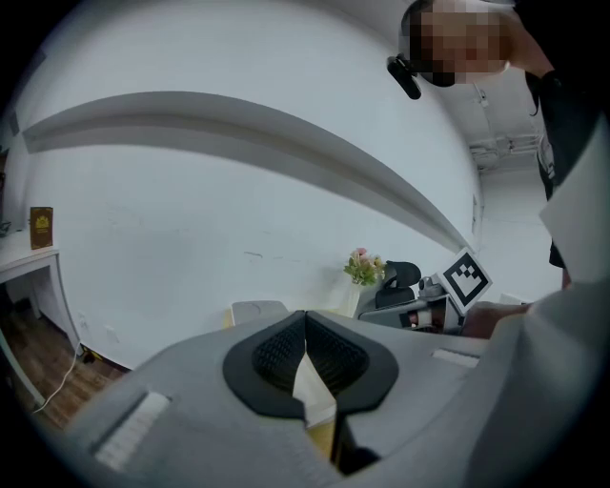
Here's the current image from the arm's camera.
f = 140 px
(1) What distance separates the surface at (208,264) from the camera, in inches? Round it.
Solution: Roughly 20 in.
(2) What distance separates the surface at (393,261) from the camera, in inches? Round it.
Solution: Roughly 37 in.
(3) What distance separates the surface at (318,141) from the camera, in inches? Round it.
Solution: Roughly 22 in.
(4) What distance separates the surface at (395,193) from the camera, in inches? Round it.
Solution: Roughly 34 in.
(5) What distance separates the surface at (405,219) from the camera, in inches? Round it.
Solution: Roughly 37 in.
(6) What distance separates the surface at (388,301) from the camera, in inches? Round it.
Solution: Roughly 30 in.
